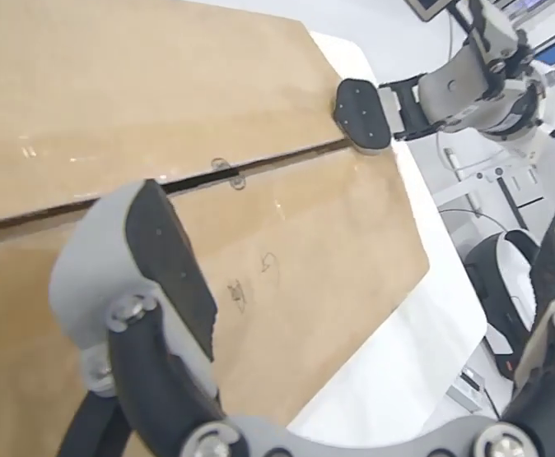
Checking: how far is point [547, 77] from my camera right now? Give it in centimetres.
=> Point [547, 77] sits about 27.7 centimetres away.
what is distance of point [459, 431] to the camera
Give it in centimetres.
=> The depth is 6.1 centimetres.
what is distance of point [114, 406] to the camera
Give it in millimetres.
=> Roughly 90 millimetres.
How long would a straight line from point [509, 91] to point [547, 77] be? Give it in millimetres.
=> Close to 70 millimetres.
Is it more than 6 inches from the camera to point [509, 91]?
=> Yes
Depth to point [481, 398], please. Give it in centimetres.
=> Roughly 154.6 centimetres.
